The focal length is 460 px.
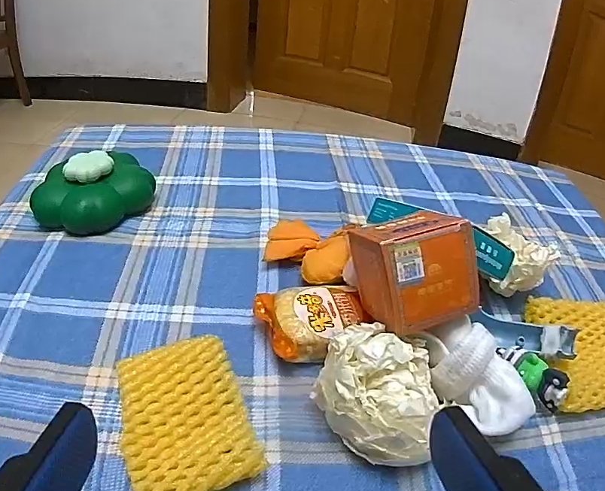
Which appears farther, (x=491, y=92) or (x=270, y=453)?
(x=491, y=92)

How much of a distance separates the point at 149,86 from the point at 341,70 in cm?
86.8

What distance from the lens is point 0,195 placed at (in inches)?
53.29

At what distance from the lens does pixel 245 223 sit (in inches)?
13.07

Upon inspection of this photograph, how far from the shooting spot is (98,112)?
191.2cm

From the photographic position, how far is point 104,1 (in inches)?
67.10

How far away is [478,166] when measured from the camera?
46.0cm

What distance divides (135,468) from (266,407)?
0.072 meters

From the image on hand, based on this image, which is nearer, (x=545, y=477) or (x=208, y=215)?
(x=545, y=477)

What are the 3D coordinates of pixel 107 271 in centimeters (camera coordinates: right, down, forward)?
(-12.4, 1.5, 27.7)

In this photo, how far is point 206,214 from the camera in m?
0.336

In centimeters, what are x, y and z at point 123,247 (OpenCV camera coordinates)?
(-12.0, 0.0, 29.7)

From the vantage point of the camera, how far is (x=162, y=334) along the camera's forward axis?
241 mm

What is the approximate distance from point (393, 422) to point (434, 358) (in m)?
0.045

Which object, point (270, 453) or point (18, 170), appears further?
point (18, 170)

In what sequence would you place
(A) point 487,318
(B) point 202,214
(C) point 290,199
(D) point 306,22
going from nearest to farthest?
(A) point 487,318 < (B) point 202,214 < (C) point 290,199 < (D) point 306,22

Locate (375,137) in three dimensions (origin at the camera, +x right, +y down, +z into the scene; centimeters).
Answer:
(30.9, -45.4, 188.8)

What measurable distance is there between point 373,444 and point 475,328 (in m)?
0.073

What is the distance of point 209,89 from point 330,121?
542mm

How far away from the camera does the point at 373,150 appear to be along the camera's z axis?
1.491 ft

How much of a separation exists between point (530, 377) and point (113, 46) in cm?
212.6

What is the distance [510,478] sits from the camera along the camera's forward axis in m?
0.075

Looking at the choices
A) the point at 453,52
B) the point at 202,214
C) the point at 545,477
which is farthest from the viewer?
the point at 453,52
